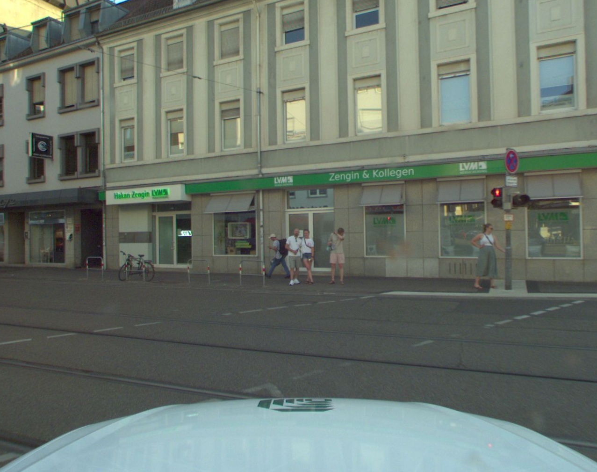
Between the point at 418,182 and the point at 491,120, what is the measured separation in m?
2.88

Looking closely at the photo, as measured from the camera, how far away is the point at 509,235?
12.2 metres

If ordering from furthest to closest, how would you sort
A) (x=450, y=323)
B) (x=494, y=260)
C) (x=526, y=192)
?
(x=526, y=192), (x=494, y=260), (x=450, y=323)

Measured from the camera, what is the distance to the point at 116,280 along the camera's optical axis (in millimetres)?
17862

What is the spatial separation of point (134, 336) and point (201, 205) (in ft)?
40.3

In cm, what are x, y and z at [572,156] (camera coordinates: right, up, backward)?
(775, 222, -1296)

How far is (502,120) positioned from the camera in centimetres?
1415

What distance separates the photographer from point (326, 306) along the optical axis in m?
10.3

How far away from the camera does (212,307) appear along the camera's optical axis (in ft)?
33.9

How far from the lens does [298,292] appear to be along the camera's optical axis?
1303 centimetres

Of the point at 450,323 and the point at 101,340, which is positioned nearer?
the point at 101,340

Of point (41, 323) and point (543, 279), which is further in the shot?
point (543, 279)

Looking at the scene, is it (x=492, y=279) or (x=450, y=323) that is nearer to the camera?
(x=450, y=323)

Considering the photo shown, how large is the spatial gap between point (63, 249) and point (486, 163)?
19716 mm

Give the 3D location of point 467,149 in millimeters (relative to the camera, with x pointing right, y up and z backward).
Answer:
(5403, 2728, -14602)

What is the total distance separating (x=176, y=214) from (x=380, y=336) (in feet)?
55.5

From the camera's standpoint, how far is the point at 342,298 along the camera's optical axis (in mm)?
11831

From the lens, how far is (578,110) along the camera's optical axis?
13.4 m

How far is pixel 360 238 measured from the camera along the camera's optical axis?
16.1 m

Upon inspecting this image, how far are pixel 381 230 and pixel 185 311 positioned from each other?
8.25 m

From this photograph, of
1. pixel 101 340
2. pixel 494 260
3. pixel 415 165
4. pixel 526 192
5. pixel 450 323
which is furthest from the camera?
pixel 415 165

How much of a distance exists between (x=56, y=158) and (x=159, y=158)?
6922 millimetres

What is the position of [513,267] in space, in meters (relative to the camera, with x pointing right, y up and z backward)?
(6.55, -0.94, -14.07)
